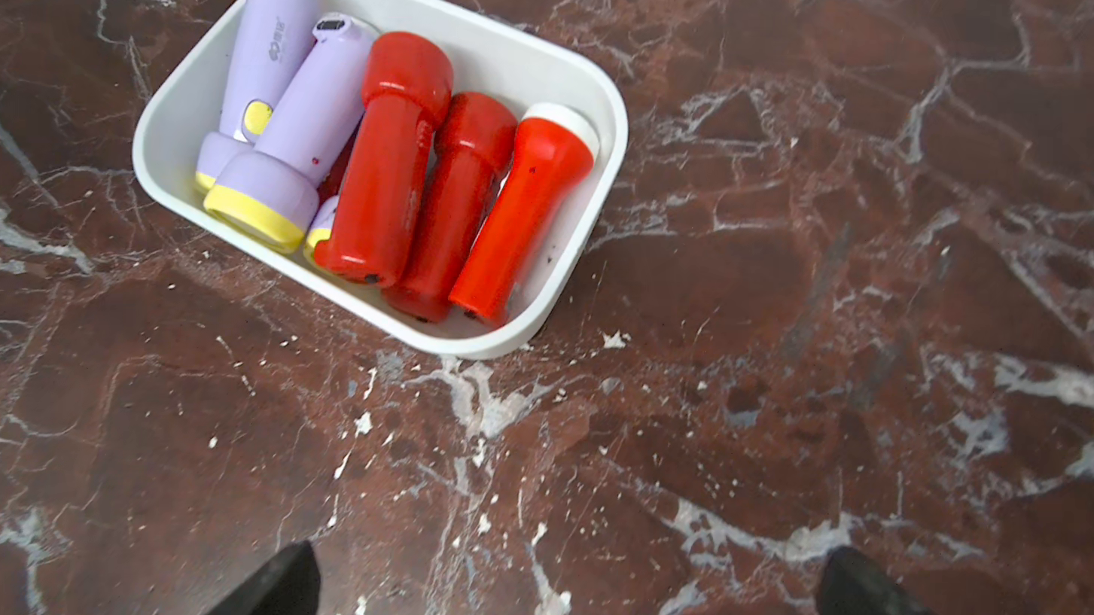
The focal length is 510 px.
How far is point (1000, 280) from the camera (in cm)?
28.5
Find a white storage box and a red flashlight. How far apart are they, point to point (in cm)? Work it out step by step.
White storage box: at (513, 66), depth ~ 29.6 cm
Red flashlight: at (558, 145), depth ~ 27.7 cm
Offset across the image ~ 5.4 cm
Depth offset = 29.6 - 27.7 = 1.9 cm
Distance = sqrt(offset across the image**2 + depth offset**2) = sqrt(5.4**2 + 1.9**2) = 5.7 cm
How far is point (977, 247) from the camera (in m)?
0.293
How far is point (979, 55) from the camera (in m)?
0.336
